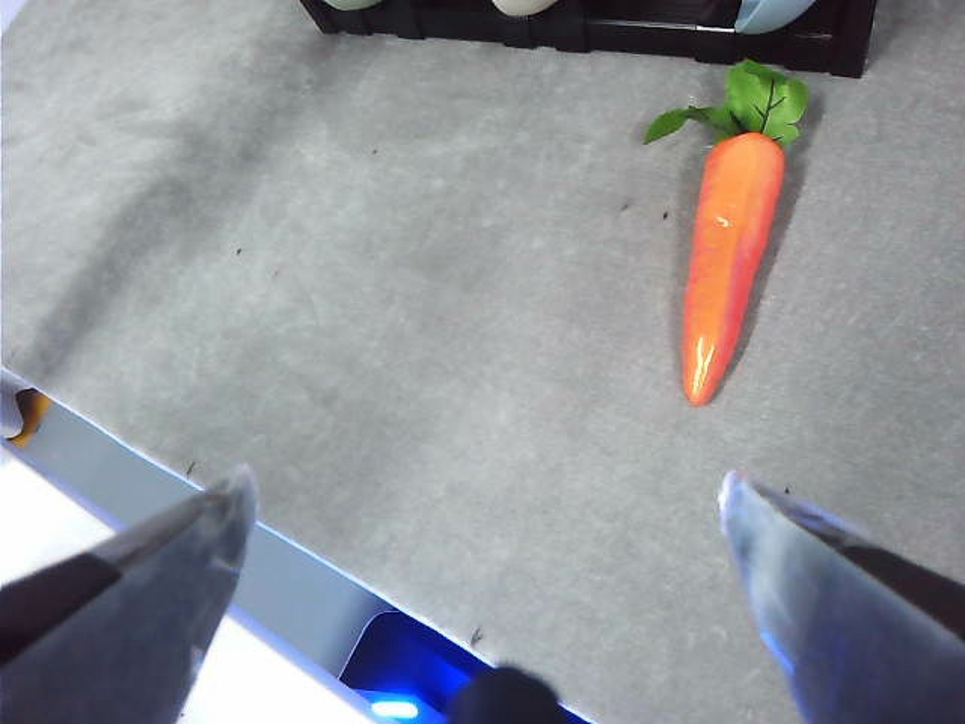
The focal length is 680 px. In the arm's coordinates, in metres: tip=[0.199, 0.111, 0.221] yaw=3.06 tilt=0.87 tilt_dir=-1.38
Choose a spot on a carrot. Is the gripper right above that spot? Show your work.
Carrot: pixel (765, 104)
Going straight down, the gripper lands at: (627, 611)
Gap right in the image ≈ 0.095 m
Gap up in the image ≈ 0.240 m
Image right, in the arm's axes = (cos(yaw), sin(yaw)) = (cos(3.06), sin(3.06)) = (-0.997, 0.082)
Image up, in the arm's axes = (-sin(yaw), cos(yaw)) = (-0.082, -0.997)
Move = gap right × image right + gap up × image up = 0.095 × (-0.997, 0.082) + 0.240 × (-0.082, -0.997) = (-0.114, -0.231) m
Target = tip + move = (0.199, 0.111) + (-0.114, -0.231) = (0.085, -0.120) m
Length of the move = √((-0.114)² + (-0.231)²) = 0.258 m
Lined up (within 0.02 m)? 0.258 ≥ 0.02, so no
